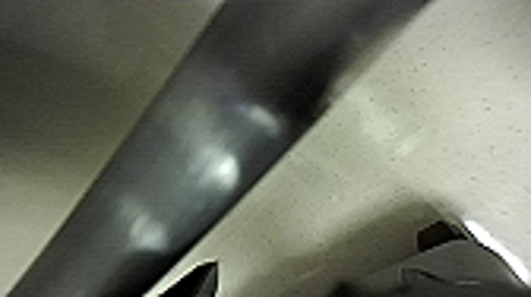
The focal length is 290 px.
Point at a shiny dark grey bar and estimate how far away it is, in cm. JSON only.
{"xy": [235, 105], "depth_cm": 9.6}
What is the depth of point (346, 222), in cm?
66.9
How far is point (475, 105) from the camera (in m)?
0.58
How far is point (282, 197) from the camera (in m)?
0.74
